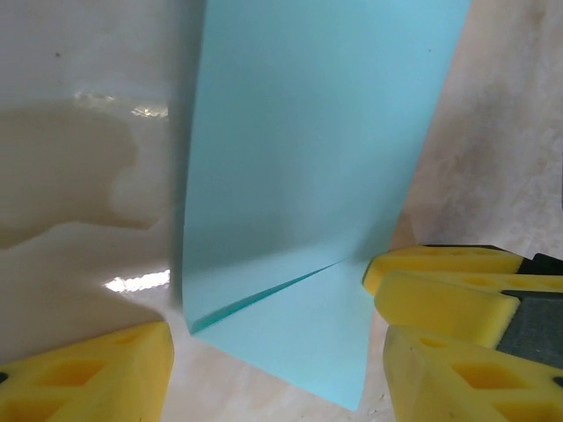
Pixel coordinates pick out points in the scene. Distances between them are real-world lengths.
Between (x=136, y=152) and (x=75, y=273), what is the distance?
0.097 ft

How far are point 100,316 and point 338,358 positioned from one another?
0.109m

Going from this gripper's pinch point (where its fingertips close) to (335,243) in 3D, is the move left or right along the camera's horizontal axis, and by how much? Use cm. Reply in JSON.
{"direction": "right", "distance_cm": 2.1}

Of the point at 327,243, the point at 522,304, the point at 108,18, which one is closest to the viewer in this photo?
the point at 108,18

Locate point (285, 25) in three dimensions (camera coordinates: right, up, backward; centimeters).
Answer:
(0.2, 4.6, -8.3)

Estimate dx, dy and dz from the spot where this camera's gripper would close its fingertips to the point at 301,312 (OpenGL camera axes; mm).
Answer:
(8, -2, -32)

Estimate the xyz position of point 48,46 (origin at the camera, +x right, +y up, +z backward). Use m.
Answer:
(-0.039, 0.029, -0.059)

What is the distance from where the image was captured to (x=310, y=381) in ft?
0.481

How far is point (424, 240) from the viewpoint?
0.554 ft

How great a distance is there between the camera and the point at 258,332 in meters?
0.115

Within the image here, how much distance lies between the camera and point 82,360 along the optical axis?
71 millimetres

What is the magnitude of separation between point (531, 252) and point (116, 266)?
1.135ft

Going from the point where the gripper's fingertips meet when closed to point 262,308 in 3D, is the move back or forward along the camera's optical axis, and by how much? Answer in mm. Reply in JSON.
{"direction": "forward", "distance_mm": 19}

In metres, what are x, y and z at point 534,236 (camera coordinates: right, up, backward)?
(0.220, -0.019, -0.291)

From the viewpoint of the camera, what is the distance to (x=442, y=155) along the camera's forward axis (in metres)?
0.153

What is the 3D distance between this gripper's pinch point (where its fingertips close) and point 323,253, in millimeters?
38

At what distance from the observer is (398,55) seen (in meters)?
0.112

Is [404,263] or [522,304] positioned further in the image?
[404,263]

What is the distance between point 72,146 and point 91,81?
13 millimetres

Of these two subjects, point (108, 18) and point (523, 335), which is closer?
point (108, 18)

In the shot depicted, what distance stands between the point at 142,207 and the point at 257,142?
0.033 m

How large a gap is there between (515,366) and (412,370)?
20 mm

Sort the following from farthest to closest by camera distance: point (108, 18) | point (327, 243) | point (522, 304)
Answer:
point (327, 243), point (522, 304), point (108, 18)

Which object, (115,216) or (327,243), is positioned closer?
(115,216)

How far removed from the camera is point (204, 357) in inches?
4.14

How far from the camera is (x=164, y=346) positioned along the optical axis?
3.52 inches

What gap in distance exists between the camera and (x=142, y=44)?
0.221ft
